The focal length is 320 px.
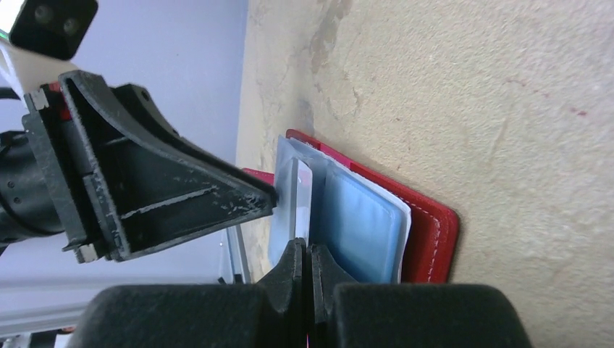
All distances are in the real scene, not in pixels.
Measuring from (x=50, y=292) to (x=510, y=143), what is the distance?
2.689 ft

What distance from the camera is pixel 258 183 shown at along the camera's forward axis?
18.3 cm

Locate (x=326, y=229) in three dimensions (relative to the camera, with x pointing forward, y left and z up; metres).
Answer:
(0.153, -0.007, -0.025)

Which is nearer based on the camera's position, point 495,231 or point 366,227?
point 495,231

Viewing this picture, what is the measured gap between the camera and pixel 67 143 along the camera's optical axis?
0.16 metres

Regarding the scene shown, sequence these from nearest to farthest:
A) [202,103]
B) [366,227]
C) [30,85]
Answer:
[366,227]
[30,85]
[202,103]

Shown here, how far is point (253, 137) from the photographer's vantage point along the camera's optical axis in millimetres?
379

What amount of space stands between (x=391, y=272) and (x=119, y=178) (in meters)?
0.14

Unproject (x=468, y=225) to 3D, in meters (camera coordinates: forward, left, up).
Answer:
(0.084, -0.042, -0.013)

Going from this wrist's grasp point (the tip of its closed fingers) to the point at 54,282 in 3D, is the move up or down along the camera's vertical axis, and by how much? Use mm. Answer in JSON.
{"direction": "down", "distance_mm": 180}

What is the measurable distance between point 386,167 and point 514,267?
0.06m

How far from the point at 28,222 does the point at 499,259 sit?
0.725 ft

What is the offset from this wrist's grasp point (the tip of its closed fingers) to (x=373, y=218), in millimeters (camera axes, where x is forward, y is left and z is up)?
(-32, -24, 11)

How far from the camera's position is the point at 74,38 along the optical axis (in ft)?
0.60

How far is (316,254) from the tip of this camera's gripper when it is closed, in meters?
0.03

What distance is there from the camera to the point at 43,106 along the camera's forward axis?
0.490 feet

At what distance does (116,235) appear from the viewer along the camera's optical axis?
16.1 cm

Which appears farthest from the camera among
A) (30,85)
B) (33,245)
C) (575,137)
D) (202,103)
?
(33,245)

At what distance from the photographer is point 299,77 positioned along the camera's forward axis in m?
0.21

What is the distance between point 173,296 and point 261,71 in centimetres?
33.1

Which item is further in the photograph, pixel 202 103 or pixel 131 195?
pixel 202 103

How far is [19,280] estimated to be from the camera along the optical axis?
0.59 meters

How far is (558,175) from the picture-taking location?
0.06 meters

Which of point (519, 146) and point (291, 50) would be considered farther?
point (291, 50)

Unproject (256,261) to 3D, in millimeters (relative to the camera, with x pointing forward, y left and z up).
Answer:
(363, 65, -96)

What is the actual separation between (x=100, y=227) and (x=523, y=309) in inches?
7.19

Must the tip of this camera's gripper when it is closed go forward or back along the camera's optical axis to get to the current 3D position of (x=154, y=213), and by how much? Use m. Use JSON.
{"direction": "forward", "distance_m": 0.022}
